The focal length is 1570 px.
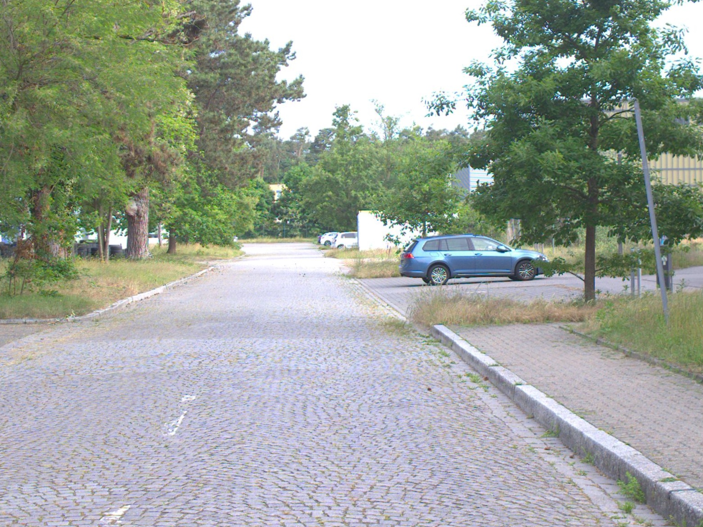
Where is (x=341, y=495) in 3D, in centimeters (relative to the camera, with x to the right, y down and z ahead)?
(-6, 134, 908)

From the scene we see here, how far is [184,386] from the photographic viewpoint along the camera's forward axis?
15763 millimetres

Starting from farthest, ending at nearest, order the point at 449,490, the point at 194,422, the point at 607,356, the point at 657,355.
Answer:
the point at 607,356
the point at 657,355
the point at 194,422
the point at 449,490

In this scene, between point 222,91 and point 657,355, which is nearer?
point 657,355

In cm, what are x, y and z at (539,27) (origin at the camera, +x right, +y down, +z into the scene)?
(306, -383, 2553)

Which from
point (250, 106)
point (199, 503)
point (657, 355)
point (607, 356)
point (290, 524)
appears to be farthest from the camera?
point (250, 106)

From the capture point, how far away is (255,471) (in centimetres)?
997

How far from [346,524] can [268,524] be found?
40 centimetres

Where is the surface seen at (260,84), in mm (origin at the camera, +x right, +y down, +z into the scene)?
(-3598, -7018, 61676)

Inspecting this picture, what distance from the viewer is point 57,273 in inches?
1327

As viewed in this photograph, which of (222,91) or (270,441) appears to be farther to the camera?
(222,91)

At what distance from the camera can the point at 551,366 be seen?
17043mm

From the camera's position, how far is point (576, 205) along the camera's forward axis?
2766 cm

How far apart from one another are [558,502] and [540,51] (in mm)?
16422

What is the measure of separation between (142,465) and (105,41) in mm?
21411

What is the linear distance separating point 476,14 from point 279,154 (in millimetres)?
47917

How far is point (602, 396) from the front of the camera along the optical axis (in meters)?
13.9

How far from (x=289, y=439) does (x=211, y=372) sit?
5.72 m

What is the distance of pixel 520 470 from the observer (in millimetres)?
10620

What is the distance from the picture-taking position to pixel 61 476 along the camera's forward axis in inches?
390

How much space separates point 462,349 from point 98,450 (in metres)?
10.3

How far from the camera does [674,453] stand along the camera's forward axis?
10252 millimetres
